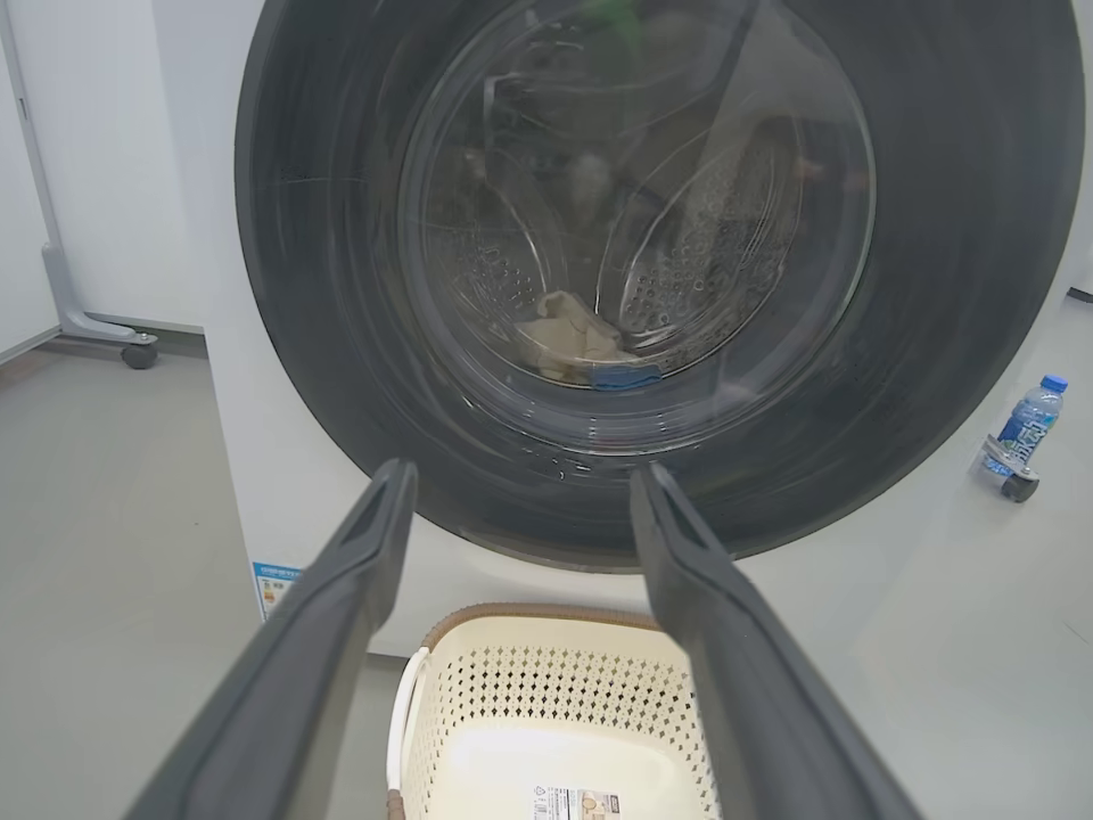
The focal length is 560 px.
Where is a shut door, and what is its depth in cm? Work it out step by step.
Position in the image: (931, 286)
Endpoints: (251, 287), (1049, 287)
Apparent size = 1049 - 251 = 798 px
Real size: about 47.0 cm
Depth = focal length * real size / apparent size = 560 * 47.0 / 798 = 33.0 cm
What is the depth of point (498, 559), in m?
0.50
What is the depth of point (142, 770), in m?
0.48
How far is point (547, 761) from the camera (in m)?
0.52
